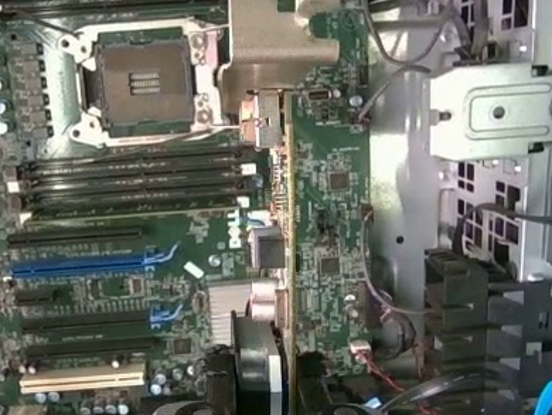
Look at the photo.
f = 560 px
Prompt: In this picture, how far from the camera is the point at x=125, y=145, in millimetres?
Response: 355

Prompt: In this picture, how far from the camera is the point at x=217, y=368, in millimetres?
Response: 138

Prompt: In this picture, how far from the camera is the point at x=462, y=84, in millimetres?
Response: 291

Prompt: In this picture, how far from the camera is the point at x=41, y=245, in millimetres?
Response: 360

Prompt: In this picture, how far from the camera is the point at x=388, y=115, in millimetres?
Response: 387

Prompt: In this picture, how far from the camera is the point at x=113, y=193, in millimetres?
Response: 360

